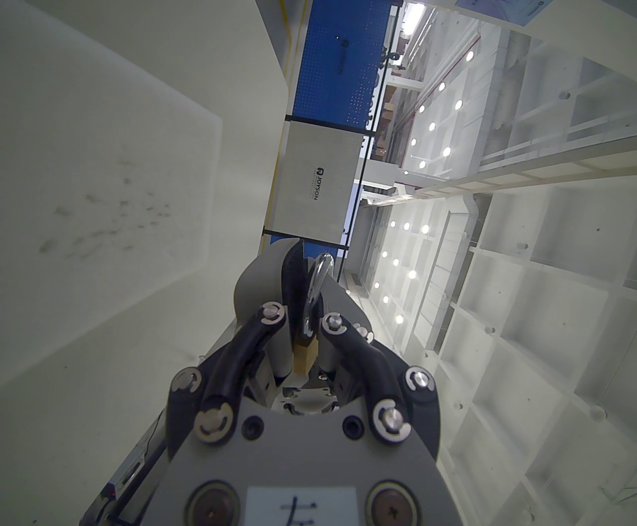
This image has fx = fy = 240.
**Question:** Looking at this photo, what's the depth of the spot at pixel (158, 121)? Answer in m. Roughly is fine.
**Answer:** 0.19m

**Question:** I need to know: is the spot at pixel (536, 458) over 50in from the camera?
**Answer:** yes

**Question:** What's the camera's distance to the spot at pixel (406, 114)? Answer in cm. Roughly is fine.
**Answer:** 620cm

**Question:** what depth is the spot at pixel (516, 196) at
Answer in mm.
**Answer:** 4012mm

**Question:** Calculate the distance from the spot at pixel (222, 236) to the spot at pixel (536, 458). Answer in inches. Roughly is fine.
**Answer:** 196in

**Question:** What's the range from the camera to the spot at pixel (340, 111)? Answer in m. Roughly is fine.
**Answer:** 2.61m

